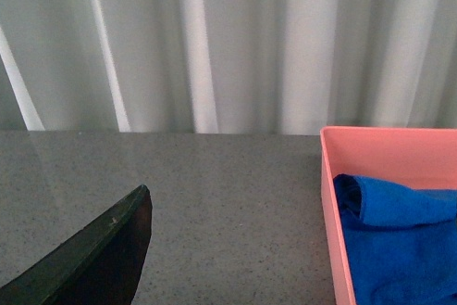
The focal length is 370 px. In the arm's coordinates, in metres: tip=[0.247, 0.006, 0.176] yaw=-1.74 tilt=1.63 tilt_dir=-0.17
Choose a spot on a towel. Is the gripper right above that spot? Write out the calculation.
Towel: pixel (401, 246)
Where the gripper would land: below the picture
Gap right in the picture ≈ 0.136 m
Gap up in the picture ≈ 0.219 m
Picture right, in the arm's axes = (cos(yaw), sin(yaw)) = (cos(-1.74), sin(-1.74)) = (-0.168, -0.986)
Picture up, in the arm's axes = (-sin(yaw), cos(yaw)) = (0.986, -0.168)
Move = gap right * picture right + gap up * picture up = 0.136 * (-0.168, -0.986) + 0.219 * (0.986, -0.168) = (0.193, -0.171) m
Target = tip + move = (0.247, 0.006) + (0.193, -0.171) = (0.440, -0.165) m
Distance to move = sqrt(0.193^2 + (-0.171)^2) = 0.258 m
Lined up (within 0.02 m)? 0.258 >= 0.02, so no
